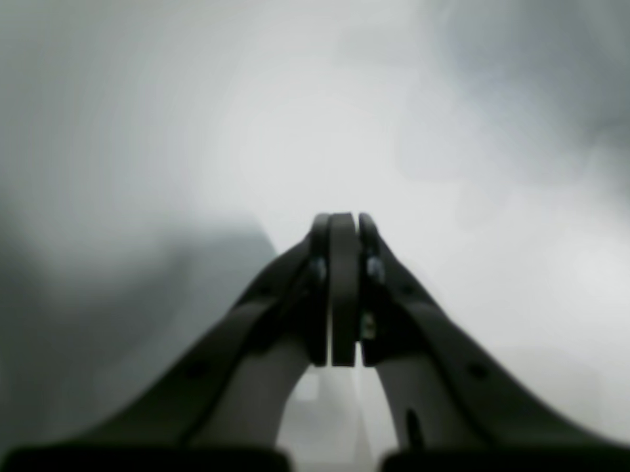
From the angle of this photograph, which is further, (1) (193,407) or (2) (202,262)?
(2) (202,262)

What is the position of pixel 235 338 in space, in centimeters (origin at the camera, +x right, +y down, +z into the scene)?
(-1.5, 2.0, 7.0)

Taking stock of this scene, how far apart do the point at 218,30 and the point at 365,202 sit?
0.11 meters

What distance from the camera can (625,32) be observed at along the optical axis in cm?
13.9

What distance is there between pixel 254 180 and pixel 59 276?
0.12 m

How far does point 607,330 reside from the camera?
13.7 cm

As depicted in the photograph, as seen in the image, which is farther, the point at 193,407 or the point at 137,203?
the point at 137,203

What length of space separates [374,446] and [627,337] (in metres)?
0.12

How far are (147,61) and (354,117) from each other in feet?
0.37

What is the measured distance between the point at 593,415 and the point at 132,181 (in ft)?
0.78

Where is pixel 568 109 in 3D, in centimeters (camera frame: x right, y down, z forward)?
(10.7, -5.3, 14.3)

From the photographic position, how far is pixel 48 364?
20.5 centimetres

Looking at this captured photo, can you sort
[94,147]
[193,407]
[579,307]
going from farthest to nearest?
1. [94,147]
2. [579,307]
3. [193,407]

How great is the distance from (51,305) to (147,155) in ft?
0.33

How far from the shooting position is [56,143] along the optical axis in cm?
20.2

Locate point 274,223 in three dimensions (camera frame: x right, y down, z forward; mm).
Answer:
(-19, -6, 171)

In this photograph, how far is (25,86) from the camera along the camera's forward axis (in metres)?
0.21

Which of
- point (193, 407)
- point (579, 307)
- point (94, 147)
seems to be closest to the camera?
point (193, 407)

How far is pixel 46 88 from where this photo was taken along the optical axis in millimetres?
204

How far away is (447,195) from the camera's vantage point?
6.03 inches

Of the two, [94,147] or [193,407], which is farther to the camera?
[94,147]

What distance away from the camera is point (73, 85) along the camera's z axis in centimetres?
19.9

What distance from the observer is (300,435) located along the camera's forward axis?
0.554 feet
